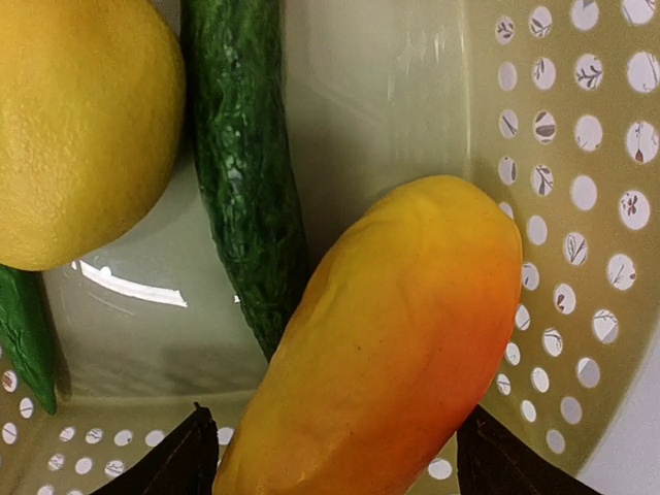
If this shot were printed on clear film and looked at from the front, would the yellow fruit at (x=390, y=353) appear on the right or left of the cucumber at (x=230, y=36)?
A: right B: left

A: right

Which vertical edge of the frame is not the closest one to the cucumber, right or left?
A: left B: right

B: right

